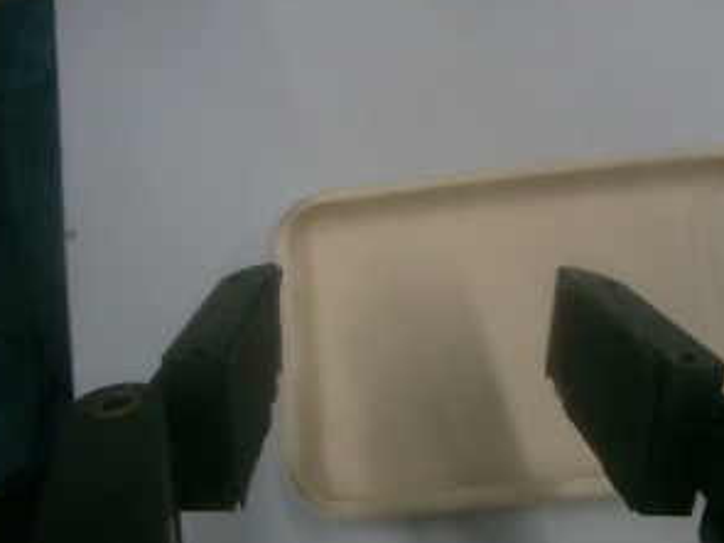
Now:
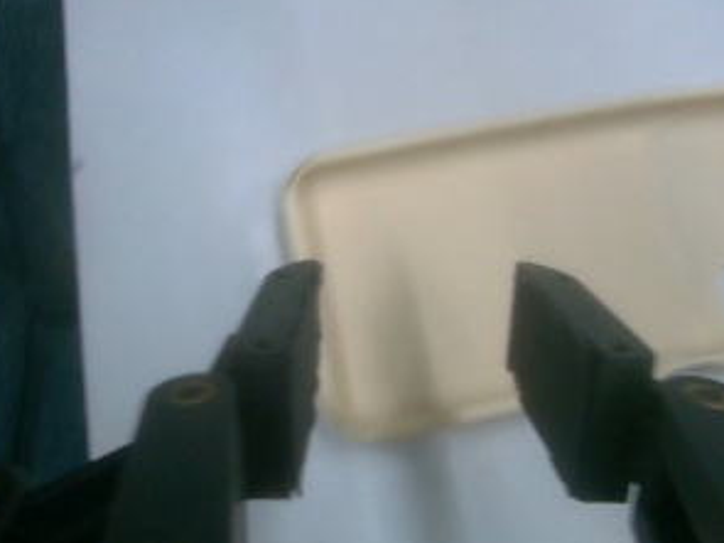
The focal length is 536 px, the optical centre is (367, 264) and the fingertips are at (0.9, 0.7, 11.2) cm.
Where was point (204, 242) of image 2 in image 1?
[195, 297]
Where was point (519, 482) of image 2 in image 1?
out of view
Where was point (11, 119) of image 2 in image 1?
[20, 193]
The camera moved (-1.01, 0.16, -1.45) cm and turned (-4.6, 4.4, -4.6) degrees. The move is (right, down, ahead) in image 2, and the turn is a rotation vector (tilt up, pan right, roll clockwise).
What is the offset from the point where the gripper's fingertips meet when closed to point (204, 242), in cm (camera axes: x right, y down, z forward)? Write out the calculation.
In image 1: (195, 297)
Lens distortion: small
Corrected for the turn = (195, 297) rotated by (4.6, -4.4, 4.6) degrees = (148, 238)
Shift in x = 148 - 204 = -56 px
Pixels from centre = 148 - 367 = -219 px
Depth = (focal length * move right - pixels from centre * move ahead) / shift = (536 * (-1.01) - (-219) * (-1.45)) / (-56) = (-541.36 - 317.55) / (-56) = -858.91 / (-56) = 15.3 cm
Right of the camera = (x - centre x) * depth / focal length = (204 - 367) * 15.3 / 536 = -4.7 cm
Down from the camera = (y - centre y) * depth / focal length = (242 - 264) * 15.3 / 536 = -0.6 cm
From the fingertips = (right, down, depth) - fingertips = (-4.7, -0.6, 15.3) - (0.9, 0.7, 11.2) = (-5.6, -1.3, 4.1) cm
Between the fingers? no
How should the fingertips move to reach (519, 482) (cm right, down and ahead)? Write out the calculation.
In image 1: out of view, so can't triangulate
Depth ≈ 14.6 cm
Right of the camera = (x - centre x) * depth / focal length = (519 - 367) * 14.6 / 536 = 4.1 cm
Down from the camera = (y - centre y) * depth / focal length = (482 - 264) * 14.6 / 536 = 5.9 cm
From the fingertips = (right, down, depth) - fingertips = (4.1, 5.9, 14.6) - (0.9, 0.7, 11.2) = (3.2, 5.2, 3.4) cm
Between the fingers? no
